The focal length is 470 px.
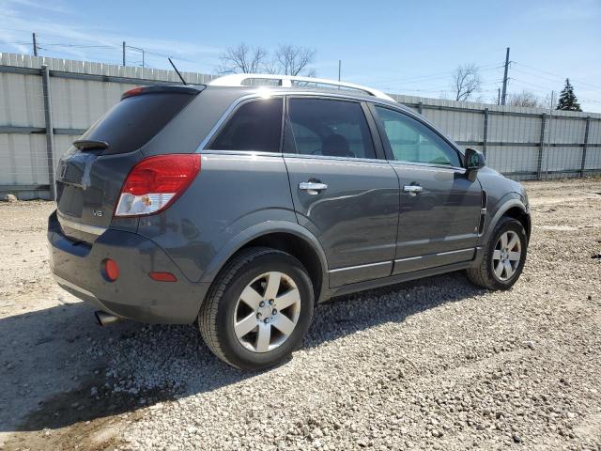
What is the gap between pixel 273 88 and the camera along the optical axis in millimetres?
3252

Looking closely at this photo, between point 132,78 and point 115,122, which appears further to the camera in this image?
point 132,78

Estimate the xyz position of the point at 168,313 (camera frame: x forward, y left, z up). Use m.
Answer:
(2.73, 0.77, -0.51)

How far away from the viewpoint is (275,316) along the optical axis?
3.07 m

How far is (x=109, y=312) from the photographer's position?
281 cm

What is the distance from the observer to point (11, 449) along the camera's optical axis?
2.31m

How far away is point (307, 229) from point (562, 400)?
6.07 feet

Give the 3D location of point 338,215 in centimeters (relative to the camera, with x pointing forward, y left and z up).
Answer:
(331, -27, 7)

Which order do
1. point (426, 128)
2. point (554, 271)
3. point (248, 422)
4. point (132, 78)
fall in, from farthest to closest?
point (132, 78) > point (554, 271) > point (426, 128) > point (248, 422)

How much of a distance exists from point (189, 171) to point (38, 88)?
28.0 feet

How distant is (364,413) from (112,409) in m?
1.42

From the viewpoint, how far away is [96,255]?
2.73m

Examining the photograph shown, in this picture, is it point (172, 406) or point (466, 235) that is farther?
point (466, 235)

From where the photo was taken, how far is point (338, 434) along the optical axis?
243 centimetres

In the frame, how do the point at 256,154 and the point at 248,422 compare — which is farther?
the point at 256,154

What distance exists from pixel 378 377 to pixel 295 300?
2.39 ft

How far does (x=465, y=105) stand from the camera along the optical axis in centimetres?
1686

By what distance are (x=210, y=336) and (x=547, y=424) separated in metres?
1.95

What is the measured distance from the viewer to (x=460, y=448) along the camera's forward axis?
234cm

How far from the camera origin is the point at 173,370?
3066 millimetres

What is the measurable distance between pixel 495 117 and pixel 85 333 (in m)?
17.4

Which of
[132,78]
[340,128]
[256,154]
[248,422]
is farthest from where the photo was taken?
[132,78]

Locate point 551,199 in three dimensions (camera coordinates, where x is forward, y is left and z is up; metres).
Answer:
(13.23, -7.08, 0.73)
